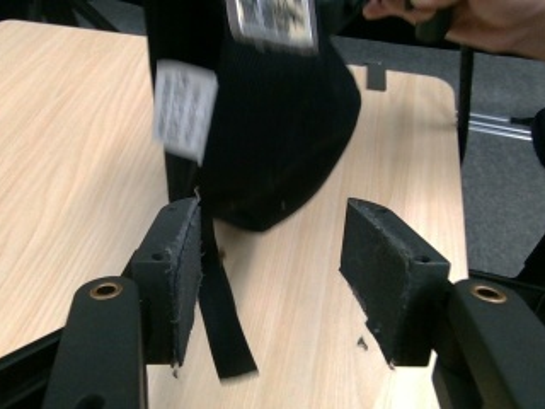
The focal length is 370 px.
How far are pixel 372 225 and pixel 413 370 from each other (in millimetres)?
214

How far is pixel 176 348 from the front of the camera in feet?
0.250

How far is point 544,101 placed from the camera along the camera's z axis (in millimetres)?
1499

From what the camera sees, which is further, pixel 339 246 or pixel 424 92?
pixel 424 92

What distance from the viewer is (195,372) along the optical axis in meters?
0.248

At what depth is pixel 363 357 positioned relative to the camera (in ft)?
0.861

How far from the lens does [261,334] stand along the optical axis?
0.266 metres

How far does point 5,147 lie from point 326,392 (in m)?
0.370

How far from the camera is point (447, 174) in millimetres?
360

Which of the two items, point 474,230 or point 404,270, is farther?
point 474,230

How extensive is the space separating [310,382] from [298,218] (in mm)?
129

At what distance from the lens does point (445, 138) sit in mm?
386

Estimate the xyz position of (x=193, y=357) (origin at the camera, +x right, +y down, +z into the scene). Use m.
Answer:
(-0.056, 0.106, 0.254)

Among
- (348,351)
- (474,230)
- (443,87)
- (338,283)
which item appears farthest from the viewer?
(474,230)

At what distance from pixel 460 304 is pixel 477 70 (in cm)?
181.5

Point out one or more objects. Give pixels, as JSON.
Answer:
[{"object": "black strap", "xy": [223, 314]}, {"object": "cap", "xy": [271, 128]}, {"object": "white label", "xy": [184, 109]}]

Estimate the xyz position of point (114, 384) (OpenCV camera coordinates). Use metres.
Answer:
(-0.021, 0.023, 0.046)

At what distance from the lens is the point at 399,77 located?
1.437 feet
